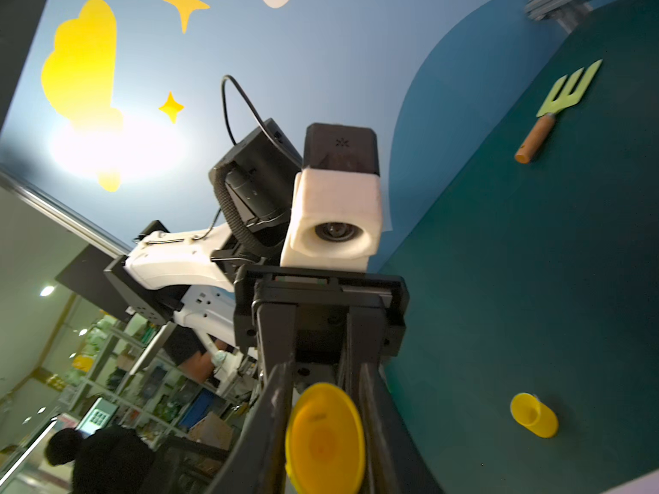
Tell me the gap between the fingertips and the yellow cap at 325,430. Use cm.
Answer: 1.8 cm.
